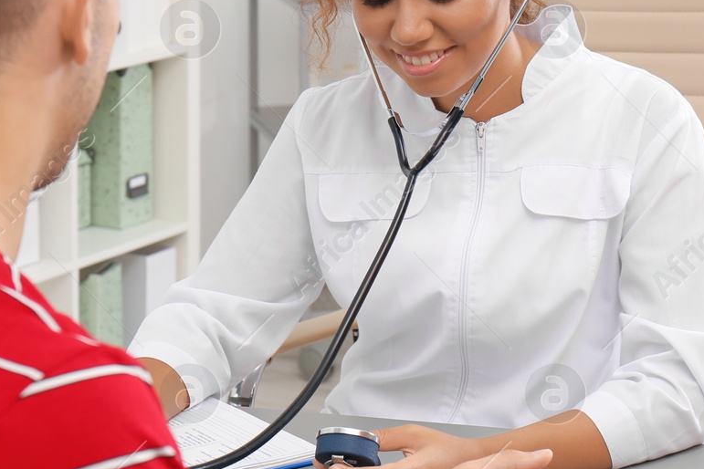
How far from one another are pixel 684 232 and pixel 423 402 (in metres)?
0.35

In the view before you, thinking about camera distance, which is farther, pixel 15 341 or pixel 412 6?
pixel 412 6

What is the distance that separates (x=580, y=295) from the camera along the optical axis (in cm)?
141

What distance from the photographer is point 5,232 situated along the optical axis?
735mm

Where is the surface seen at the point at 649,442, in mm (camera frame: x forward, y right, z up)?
(1197, 274, -191)

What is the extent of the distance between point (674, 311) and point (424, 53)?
1.23 ft

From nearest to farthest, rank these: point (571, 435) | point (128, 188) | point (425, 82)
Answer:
point (571, 435)
point (425, 82)
point (128, 188)

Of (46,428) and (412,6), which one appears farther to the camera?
(412,6)

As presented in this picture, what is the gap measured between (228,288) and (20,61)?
2.63ft

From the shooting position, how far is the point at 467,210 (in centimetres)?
145

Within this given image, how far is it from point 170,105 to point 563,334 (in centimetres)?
135

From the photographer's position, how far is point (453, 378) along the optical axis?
1.46 meters

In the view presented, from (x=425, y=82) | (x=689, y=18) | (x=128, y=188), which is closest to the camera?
(x=425, y=82)

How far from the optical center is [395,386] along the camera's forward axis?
1485 mm

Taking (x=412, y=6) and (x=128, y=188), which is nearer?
(x=412, y=6)

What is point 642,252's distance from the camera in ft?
4.50

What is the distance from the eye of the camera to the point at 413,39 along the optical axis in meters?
1.35

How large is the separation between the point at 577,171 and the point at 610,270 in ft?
0.38

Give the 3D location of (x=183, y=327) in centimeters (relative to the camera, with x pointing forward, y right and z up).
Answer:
(140, -18, -10)

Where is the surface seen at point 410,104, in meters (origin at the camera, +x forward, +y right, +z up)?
(1.52, 0.07, 0.15)

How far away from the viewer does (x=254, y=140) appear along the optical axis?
324 centimetres

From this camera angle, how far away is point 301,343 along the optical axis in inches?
64.1

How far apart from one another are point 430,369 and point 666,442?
327 mm
